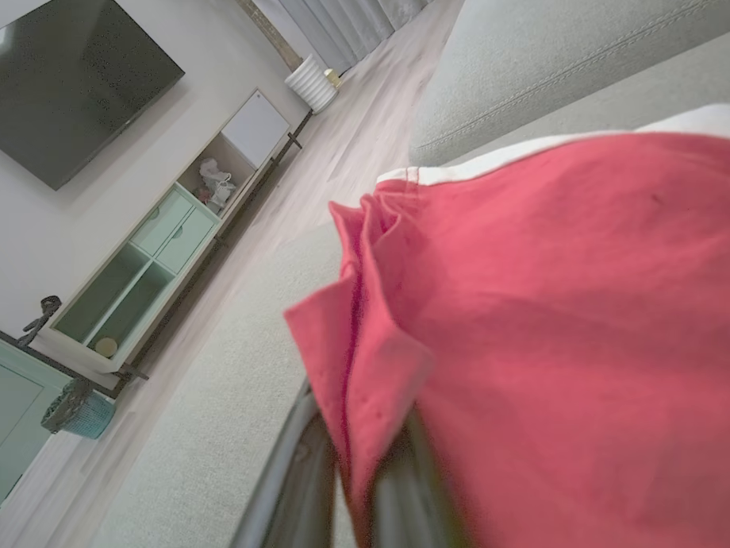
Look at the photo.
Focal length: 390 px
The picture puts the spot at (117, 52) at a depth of 7.7 feet.
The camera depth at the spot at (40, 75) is 6.6 feet.
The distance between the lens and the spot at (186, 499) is 0.9 feet.
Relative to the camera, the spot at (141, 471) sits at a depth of 1.3 feet.
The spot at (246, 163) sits 8.4 feet from the camera.
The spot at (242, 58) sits 10.1 feet from the camera.
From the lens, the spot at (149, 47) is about 8.2 feet away.
